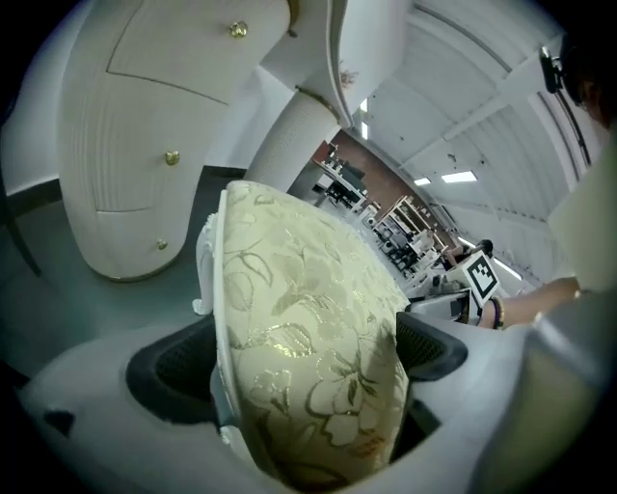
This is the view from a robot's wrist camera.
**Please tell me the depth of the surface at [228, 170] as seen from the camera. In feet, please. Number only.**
3.0

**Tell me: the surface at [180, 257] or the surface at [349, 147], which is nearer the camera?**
surface at [180, 257]

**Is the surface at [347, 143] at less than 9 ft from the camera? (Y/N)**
N

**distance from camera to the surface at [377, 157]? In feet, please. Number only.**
16.4

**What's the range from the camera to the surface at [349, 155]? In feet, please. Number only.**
17.6

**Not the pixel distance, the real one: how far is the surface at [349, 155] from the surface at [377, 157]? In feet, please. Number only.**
3.8

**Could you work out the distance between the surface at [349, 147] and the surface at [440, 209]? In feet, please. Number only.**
14.6

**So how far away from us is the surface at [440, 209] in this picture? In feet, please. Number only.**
14.5

